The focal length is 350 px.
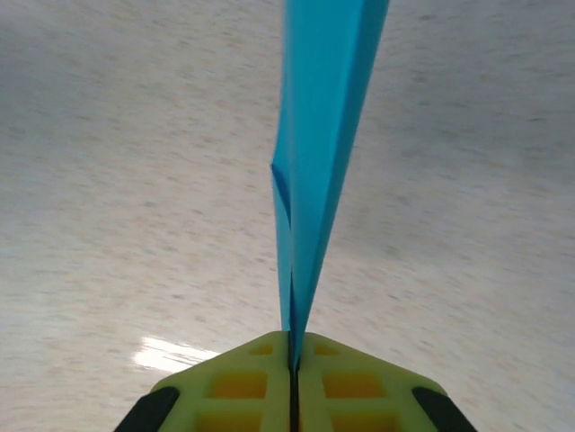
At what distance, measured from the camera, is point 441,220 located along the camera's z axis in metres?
0.243

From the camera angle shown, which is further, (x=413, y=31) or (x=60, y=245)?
(x=60, y=245)

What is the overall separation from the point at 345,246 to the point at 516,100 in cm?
15.3

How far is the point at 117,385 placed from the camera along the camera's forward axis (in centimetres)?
27.1

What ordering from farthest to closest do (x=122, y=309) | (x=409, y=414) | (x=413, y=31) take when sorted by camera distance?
(x=122, y=309), (x=413, y=31), (x=409, y=414)

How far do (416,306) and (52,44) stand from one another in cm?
34.9

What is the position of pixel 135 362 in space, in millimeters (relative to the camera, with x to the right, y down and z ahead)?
(-119, 110, 270)

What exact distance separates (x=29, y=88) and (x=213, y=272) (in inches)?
8.50

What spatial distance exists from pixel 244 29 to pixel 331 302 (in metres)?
0.213

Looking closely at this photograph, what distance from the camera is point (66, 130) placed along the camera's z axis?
28.1 cm

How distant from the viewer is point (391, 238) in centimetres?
24.7

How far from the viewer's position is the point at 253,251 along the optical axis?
259 millimetres

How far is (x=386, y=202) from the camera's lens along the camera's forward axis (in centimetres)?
24.8

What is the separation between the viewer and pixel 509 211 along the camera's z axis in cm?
23.7

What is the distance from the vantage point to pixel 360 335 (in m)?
0.248

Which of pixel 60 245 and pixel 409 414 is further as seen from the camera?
pixel 60 245

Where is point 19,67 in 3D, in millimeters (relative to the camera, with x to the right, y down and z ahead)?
(-222, -125, 287)

